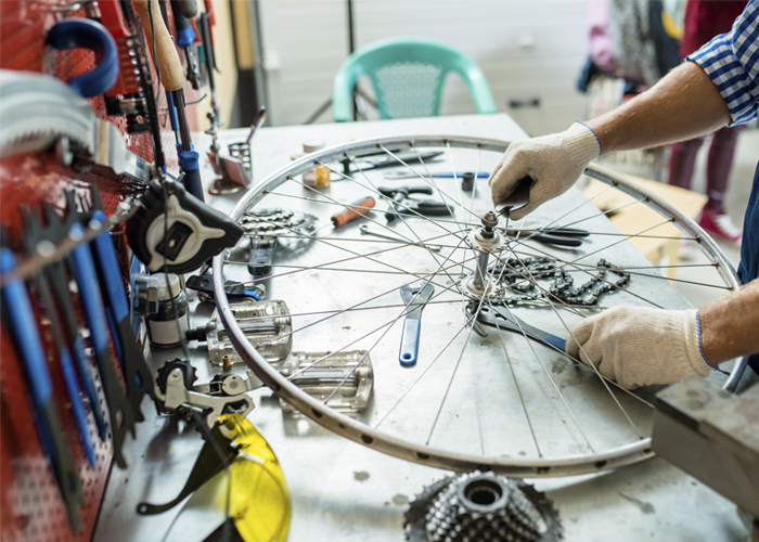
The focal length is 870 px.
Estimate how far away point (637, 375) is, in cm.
86.5
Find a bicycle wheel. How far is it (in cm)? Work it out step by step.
Position in the image: (470, 284)
Opposite edges: (218, 258), (734, 384)
Size in the image = √((734 - 218)² + (384 - 258)²) = 531 px
Real size ≈ 60.7 cm
Distance from the camera = focal length · real size / size in the image = 870 · 60.7 / 531 = 99.5 cm
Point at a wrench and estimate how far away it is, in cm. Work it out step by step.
Position in the image: (399, 240)
Opposite edges: (359, 229), (441, 249)
Size in the image = √((441 - 359)² + (249 - 229)²) = 84 px
Real size ≈ 11.3 cm
Distance from the camera = focal length · real size / size in the image = 870 · 11.3 / 84 = 117.0 cm
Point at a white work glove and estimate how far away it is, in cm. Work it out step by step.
Position in the image: (641, 345)
Opposite edges: (567, 340), (700, 349)
Size in the image = √((700 - 567)² + (349 - 340)²) = 133 px
Real size ≈ 13.2 cm
Distance from the camera = focal length · real size / size in the image = 870 · 13.2 / 133 = 86.3 cm
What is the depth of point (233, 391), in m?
0.829
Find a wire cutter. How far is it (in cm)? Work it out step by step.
Position in the image: (552, 235)
Opposite edges: (506, 233), (589, 234)
Size in the image = √((589 - 506)² + (234 - 233)²) = 83 px
Real size ≈ 10.8 cm
Distance from the camera = focal length · real size / size in the image = 870 · 10.8 / 83 = 113.2 cm
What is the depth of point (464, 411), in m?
0.869
